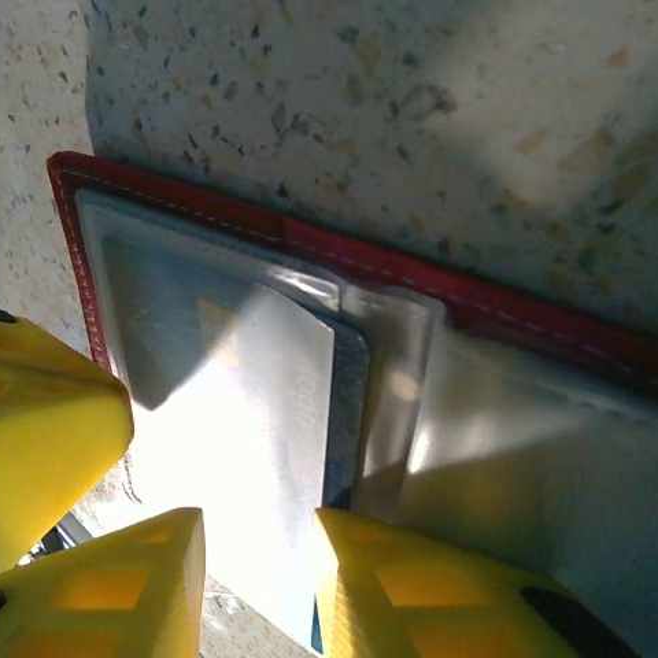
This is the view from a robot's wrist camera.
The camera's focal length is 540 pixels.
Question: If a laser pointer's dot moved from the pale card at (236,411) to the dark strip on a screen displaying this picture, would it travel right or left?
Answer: right

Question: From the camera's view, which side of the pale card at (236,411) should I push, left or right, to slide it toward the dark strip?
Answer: left

